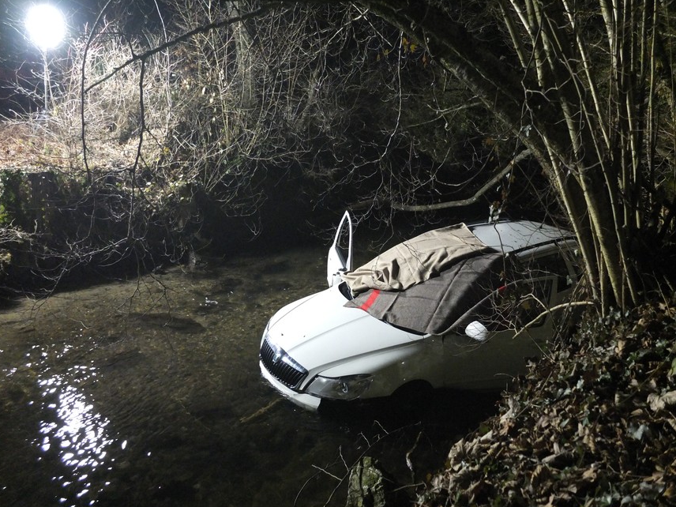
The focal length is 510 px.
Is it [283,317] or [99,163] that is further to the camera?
[99,163]

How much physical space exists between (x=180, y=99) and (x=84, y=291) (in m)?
5.14

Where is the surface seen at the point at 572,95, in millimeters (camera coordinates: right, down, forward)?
(1826, -1234, 3981)

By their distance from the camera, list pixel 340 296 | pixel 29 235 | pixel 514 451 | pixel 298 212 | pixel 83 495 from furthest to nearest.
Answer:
pixel 298 212 > pixel 29 235 > pixel 340 296 > pixel 83 495 > pixel 514 451

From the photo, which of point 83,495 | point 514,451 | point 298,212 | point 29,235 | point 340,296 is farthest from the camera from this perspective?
point 298,212

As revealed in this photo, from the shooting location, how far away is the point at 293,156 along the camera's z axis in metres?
12.9

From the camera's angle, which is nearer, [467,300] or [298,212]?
[467,300]

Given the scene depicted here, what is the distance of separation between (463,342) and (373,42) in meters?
10.1

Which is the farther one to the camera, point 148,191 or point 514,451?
point 148,191

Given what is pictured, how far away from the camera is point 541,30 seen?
3.72 metres

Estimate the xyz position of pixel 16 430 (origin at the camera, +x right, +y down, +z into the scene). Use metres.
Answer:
(-3.66, 2.01, 5.82)

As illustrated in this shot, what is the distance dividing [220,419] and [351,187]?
9.63 meters

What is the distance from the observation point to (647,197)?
4.69 metres

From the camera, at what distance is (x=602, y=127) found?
424 cm

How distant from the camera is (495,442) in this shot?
407 centimetres

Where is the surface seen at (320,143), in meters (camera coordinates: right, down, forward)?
(-0.46, -2.86, 13.27)

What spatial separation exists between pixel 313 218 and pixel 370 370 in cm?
955

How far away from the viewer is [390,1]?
328cm

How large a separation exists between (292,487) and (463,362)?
2140 millimetres

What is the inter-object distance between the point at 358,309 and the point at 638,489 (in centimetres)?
343

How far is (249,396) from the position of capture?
20.8ft

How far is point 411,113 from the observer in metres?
11.3

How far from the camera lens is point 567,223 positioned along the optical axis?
240 inches
